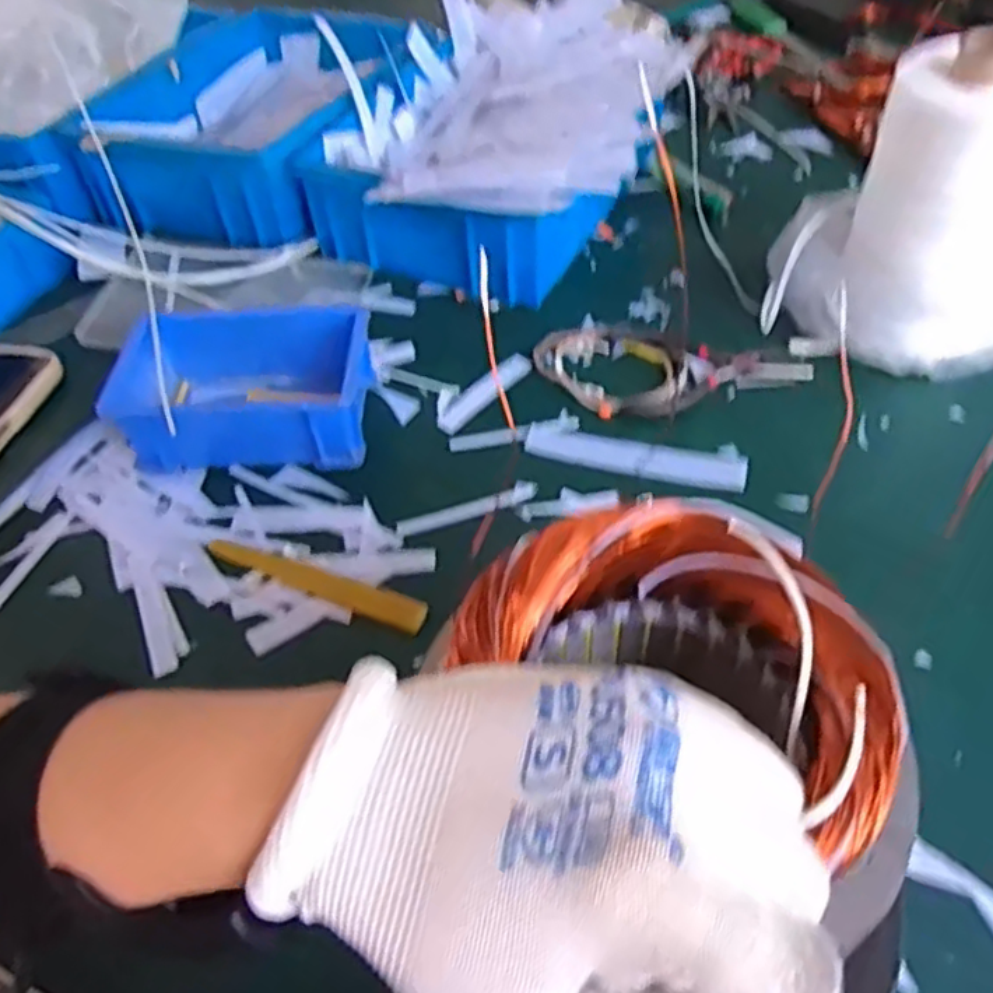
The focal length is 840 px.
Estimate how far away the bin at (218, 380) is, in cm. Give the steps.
Opposite edges: (100, 392), (371, 387)
Physical size ≈ 16.5 cm
Size in pixels = √((371 − 100)² + (392 − 387)²) = 271 px
Depth = focal length × physical size ÷ size in pixels = 840 × 16.5 ÷ 271 = 51.1 cm
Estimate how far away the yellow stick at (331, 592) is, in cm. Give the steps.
Opposite edges: (208, 543), (424, 621)
Physical size ≈ 12.3 cm
Size in pixels = √((424 − 208)² + (621 − 543)²) = 230 px
Depth = focal length × physical size ÷ size in pixels = 840 × 12.3 ÷ 230 = 44.9 cm
